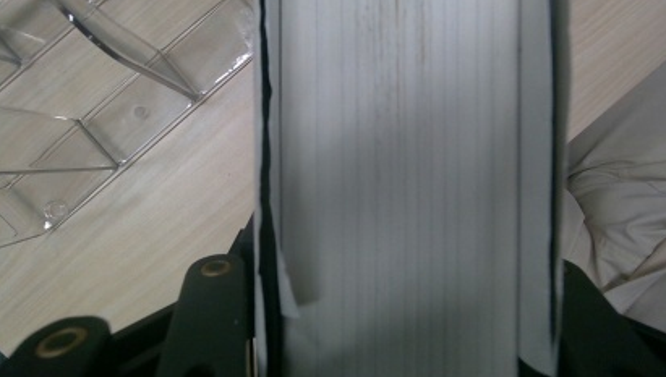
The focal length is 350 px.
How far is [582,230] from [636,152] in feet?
0.324

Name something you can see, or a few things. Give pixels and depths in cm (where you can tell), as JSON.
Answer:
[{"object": "clear plastic organizer", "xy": [73, 114]}, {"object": "book", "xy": [399, 178], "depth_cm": 6.1}, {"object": "pale creased cloth", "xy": [618, 211], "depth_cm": 35.8}]

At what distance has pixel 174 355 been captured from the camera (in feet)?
0.177

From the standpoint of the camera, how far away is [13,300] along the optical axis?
0.869 feet

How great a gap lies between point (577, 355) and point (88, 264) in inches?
12.27

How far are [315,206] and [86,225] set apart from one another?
0.900ft

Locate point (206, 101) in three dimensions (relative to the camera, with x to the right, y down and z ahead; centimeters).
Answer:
(-9.6, -6.6, 26.4)

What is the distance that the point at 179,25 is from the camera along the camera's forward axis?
257 mm

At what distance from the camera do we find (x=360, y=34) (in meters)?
0.060

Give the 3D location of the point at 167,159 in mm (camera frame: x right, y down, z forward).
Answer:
(-126, -22, 265)

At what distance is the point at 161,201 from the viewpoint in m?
0.267

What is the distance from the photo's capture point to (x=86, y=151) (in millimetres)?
259

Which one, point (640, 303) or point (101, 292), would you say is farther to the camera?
point (640, 303)

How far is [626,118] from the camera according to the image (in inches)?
14.55

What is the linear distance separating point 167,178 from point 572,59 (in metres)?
0.333

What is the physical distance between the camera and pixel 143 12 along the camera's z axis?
10.02 inches

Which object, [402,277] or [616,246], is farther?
[616,246]

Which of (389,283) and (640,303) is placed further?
(640,303)
